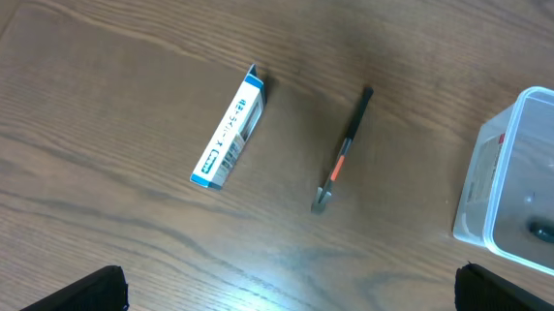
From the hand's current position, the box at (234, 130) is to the left.
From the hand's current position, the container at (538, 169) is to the right.
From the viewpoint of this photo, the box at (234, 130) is 14 inches away.
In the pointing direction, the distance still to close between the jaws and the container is 12 inches.
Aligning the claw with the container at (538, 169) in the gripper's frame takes 12 inches right and 4 inches down.
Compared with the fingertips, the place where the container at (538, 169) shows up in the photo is higher.
